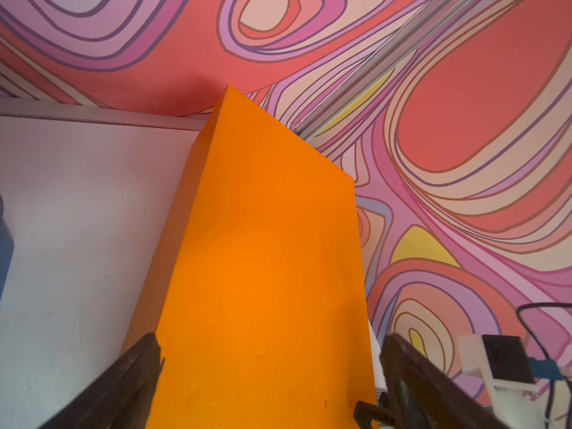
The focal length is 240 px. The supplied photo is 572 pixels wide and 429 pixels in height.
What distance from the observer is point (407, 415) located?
0.085m

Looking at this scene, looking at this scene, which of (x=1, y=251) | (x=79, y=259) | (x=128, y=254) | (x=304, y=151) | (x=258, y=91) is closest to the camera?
(x=1, y=251)

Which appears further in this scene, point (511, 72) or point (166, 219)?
point (511, 72)

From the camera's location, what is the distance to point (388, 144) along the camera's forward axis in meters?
0.494

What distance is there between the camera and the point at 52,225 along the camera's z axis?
220mm

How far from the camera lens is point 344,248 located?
341 mm

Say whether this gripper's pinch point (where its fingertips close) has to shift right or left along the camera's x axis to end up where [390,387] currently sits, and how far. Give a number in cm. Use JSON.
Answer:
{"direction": "right", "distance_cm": 4.6}

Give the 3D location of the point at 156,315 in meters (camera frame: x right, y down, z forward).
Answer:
(-0.098, 0.071, 0.175)

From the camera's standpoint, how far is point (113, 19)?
9.11 inches

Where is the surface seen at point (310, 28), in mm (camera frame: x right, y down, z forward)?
(35, -254, 350)

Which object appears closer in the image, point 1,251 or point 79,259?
point 1,251

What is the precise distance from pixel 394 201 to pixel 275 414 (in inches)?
16.37

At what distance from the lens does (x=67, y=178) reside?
24.1 centimetres

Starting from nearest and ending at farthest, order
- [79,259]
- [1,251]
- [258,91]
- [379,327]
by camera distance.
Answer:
[1,251] < [79,259] < [258,91] < [379,327]

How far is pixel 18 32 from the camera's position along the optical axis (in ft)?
0.673

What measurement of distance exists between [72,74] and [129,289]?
0.240 metres

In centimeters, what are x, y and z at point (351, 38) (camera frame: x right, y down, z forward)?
(10.7, -27.3, 40.2)

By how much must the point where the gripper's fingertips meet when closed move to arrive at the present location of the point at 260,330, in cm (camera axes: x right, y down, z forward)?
(-1.7, 4.9, 12.1)

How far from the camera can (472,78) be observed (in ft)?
1.304

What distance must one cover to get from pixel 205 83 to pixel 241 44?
7.5cm

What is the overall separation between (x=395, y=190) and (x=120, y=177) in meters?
0.473

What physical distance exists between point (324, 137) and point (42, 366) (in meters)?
0.581

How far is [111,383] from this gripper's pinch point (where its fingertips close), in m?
0.053

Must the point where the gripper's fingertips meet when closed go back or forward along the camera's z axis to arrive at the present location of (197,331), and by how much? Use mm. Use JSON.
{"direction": "forward", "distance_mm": 85}

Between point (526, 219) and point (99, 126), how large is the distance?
1.974 feet

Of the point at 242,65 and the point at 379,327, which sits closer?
the point at 242,65

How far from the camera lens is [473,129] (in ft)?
1.329
